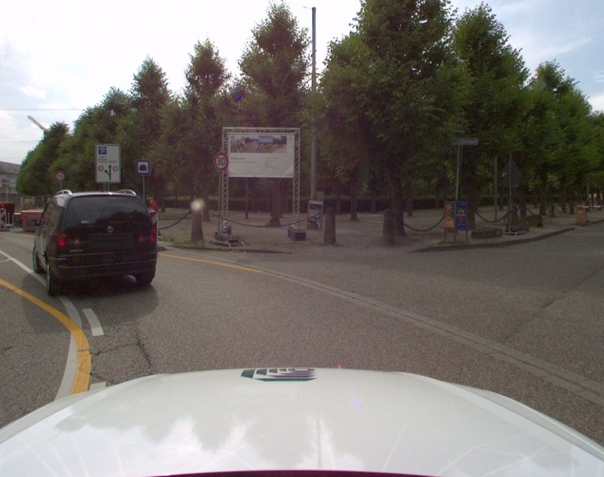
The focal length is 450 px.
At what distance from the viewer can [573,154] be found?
98.4ft

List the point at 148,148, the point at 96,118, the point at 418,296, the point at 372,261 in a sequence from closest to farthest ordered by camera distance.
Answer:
the point at 418,296
the point at 372,261
the point at 148,148
the point at 96,118

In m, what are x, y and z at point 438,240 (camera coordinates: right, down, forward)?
(4.55, 0.03, 15.62)

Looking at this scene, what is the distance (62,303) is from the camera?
6787 millimetres

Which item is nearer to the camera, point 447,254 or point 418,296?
point 418,296

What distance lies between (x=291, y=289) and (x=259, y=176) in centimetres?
881

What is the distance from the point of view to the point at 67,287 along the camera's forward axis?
22.5 feet

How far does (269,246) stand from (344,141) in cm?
504

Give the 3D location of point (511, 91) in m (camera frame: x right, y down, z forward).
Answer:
(8.95, -6.27, 19.55)

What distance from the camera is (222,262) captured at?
10.8 m

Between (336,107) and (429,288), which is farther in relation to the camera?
(336,107)

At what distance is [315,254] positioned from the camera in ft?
41.4

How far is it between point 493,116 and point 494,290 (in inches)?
588

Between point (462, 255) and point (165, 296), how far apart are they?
795cm

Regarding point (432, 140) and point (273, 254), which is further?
point (432, 140)

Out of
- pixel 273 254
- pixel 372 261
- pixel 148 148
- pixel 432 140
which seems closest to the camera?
pixel 372 261

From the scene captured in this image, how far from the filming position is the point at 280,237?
16.1 meters

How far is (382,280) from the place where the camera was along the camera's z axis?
8.46 meters

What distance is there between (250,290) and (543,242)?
40.3ft

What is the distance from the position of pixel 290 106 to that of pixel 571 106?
2071 cm

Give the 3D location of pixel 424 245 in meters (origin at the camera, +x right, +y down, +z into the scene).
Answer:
(3.77, 0.16, 14.48)

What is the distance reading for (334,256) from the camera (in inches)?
472

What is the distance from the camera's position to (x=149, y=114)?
99.5 feet
